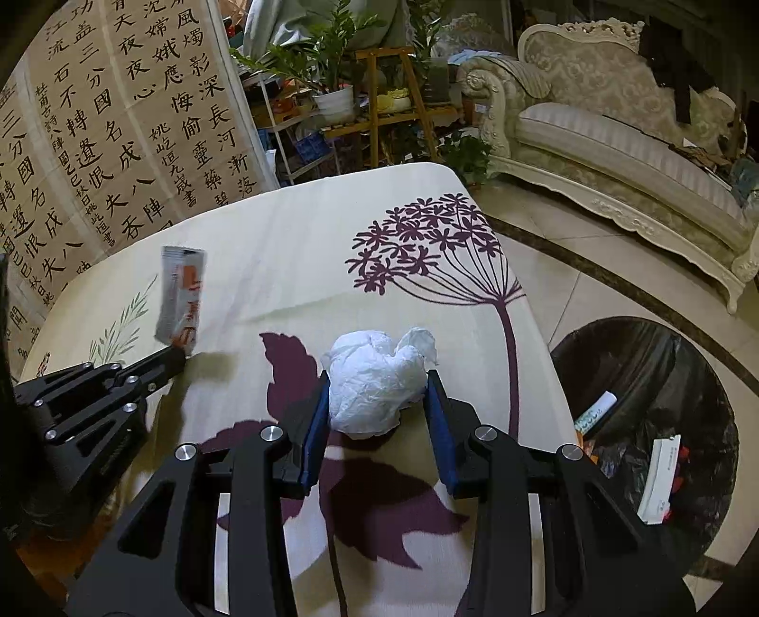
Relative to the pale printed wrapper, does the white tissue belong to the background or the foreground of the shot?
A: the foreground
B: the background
A

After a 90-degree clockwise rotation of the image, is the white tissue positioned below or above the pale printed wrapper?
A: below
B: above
A

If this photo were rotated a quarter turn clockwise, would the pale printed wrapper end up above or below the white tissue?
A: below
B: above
B

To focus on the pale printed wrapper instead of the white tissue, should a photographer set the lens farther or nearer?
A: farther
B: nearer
A

